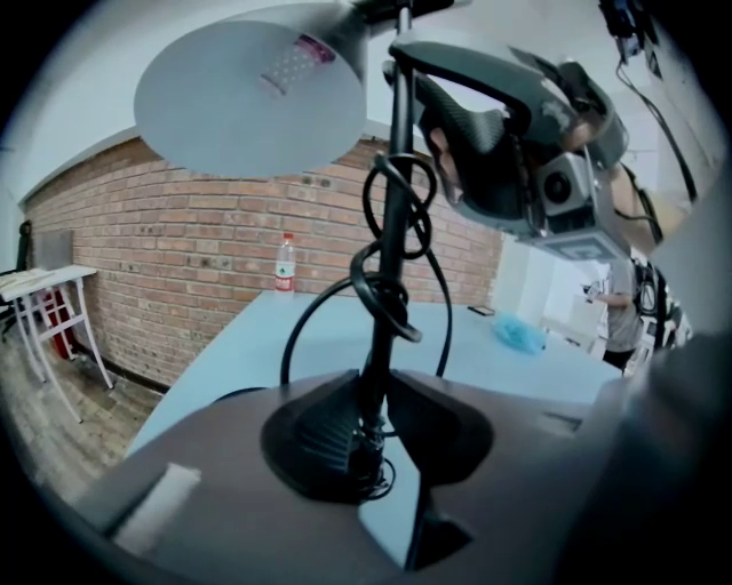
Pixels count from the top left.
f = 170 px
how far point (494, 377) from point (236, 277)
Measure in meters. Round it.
Looks like 0.89 meters.
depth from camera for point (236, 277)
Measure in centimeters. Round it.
Maybe 60 centimeters.
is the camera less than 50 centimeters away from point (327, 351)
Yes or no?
Yes.
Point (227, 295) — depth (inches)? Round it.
Roughly 24 inches.
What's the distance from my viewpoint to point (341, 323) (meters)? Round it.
It's roughly 0.47 meters from the lens.
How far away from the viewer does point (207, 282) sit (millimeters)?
The camera is 567 millimeters from point (207, 282).
